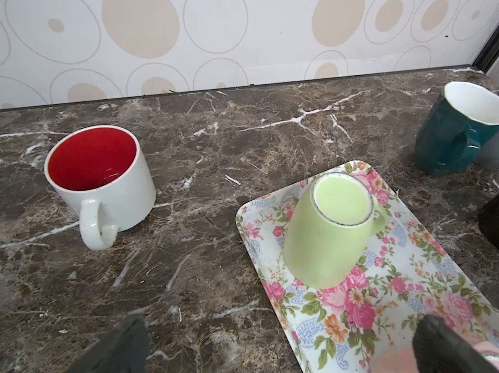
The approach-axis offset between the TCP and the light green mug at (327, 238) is 12.7 centimetres.
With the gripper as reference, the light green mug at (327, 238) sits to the right.
